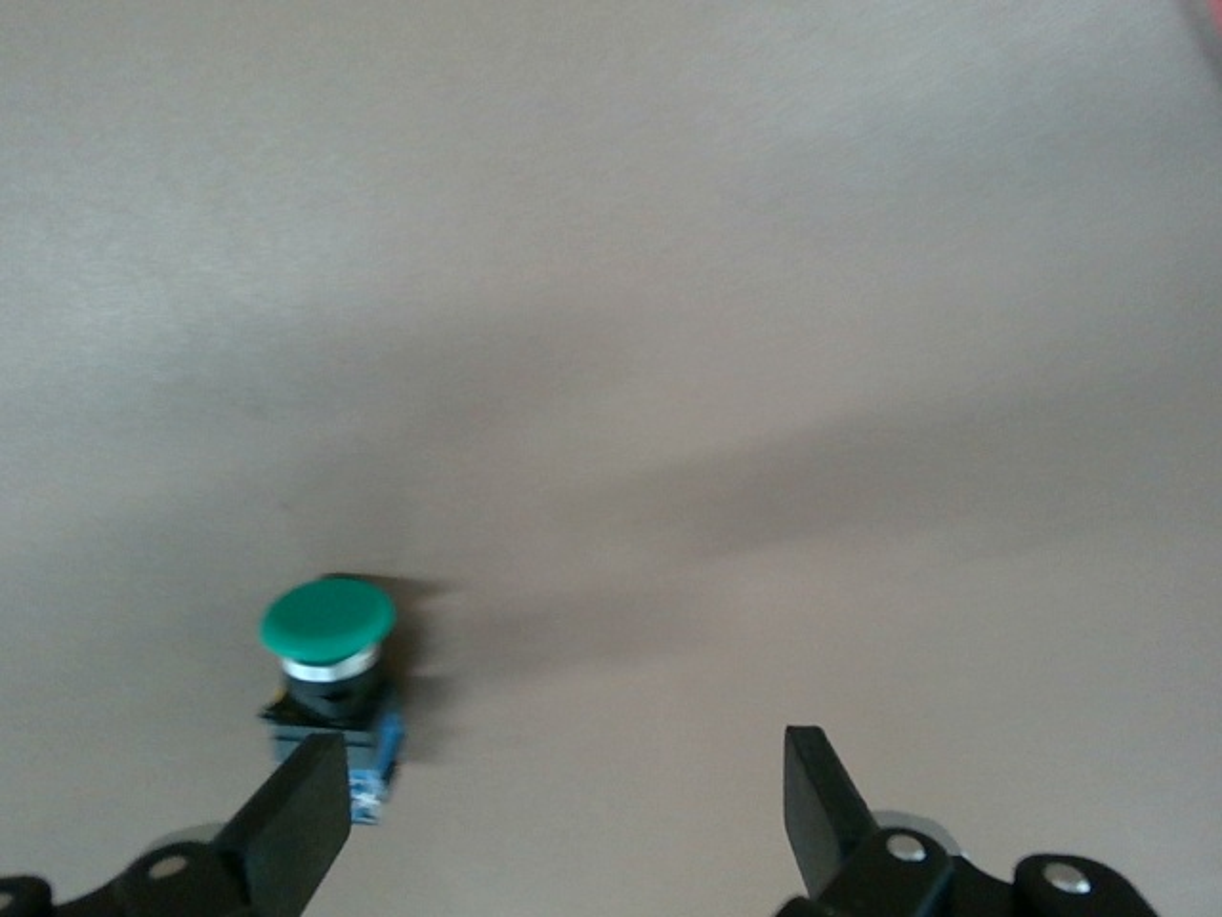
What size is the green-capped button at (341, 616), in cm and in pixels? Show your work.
True size ≈ 3.8 cm
Edge pixels: (263, 636), (392, 604)
Size in pixels = √((392 - 263)² + (636 - 604)²) = 133 px
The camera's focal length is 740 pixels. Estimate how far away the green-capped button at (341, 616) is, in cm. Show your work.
Distance = focal length · true size / size in pixels = 740 · 3.8 / 133 = 21.1 cm
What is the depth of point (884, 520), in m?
0.24
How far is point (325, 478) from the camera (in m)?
0.23
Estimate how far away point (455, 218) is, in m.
0.21
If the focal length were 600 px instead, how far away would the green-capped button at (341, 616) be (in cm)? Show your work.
Distance = focal length · true size / size in pixels = 600 · 3.8 / 133 = 17.1 cm
